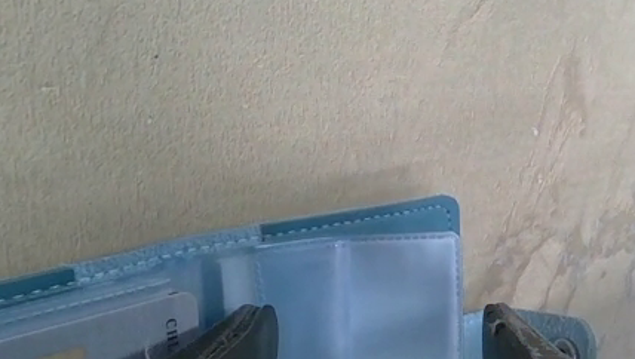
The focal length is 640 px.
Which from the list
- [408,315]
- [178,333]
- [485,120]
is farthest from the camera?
[485,120]

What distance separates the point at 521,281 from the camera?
0.23 m

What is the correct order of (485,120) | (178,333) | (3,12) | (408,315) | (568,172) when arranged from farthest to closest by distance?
(568,172), (485,120), (408,315), (178,333), (3,12)

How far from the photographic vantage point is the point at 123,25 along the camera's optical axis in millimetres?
133

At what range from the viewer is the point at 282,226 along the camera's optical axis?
0.16 meters

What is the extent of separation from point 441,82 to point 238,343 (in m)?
0.11

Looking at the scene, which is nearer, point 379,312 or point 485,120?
point 379,312

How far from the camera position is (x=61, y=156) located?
0.13 m

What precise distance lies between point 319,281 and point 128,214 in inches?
1.85

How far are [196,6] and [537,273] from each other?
167 millimetres

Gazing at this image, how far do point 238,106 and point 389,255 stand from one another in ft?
0.17

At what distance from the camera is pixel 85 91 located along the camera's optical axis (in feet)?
0.43

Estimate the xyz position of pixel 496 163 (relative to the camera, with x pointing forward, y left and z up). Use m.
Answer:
(0.213, -0.062, 0.005)

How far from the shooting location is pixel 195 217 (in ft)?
0.49

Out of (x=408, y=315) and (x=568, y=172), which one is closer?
(x=408, y=315)

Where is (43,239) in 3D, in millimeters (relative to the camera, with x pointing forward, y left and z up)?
(131, 52, -12)

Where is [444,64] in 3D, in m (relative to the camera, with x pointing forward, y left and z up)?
(0.190, -0.038, 0.034)

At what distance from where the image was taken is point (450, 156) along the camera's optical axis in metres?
0.20

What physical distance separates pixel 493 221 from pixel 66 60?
0.475 ft

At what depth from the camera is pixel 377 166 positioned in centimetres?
18.0

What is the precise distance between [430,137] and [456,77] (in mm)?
20

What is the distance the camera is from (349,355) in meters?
0.16

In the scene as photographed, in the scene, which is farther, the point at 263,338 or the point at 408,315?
the point at 408,315
